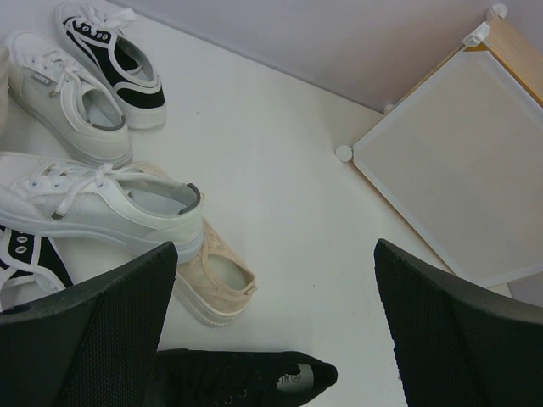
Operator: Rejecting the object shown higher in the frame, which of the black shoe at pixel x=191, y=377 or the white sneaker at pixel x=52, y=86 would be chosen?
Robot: The black shoe
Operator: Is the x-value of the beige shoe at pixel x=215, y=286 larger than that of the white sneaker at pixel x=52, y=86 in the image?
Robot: Yes
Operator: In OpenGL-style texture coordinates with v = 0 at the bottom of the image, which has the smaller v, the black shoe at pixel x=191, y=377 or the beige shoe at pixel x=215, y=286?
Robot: The black shoe
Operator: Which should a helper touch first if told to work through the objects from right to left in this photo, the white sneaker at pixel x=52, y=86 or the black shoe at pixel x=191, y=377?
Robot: The black shoe
